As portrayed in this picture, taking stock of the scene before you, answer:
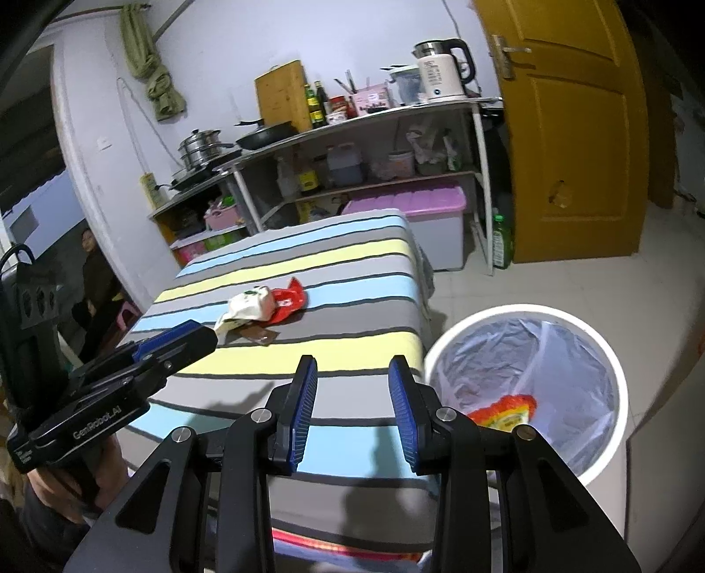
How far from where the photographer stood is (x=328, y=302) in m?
0.347

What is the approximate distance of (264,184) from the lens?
125.8cm

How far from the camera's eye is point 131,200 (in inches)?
43.50

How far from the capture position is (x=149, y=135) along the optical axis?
1.137 meters

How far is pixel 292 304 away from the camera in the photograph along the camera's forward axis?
35.7cm

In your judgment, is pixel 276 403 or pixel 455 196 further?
pixel 455 196

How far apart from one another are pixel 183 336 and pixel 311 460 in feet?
0.442

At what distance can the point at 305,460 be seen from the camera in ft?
0.612

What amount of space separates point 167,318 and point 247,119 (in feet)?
4.502

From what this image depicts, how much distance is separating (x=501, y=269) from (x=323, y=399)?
1.110m

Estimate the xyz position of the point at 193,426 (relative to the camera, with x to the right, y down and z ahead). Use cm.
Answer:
(-17.3, 14.3, 23.6)

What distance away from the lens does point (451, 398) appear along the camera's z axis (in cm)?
32.5

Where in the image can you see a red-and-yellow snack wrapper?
(507, 408)

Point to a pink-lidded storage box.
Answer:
[413,206]

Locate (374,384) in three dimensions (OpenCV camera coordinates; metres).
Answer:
(0.021, 0.078, 0.232)

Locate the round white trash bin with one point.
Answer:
(607, 352)

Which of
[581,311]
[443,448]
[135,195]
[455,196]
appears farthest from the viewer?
[135,195]

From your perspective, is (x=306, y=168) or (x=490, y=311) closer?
(x=490, y=311)

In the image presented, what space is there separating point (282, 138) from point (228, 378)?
1.168 metres

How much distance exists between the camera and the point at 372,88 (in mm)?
858
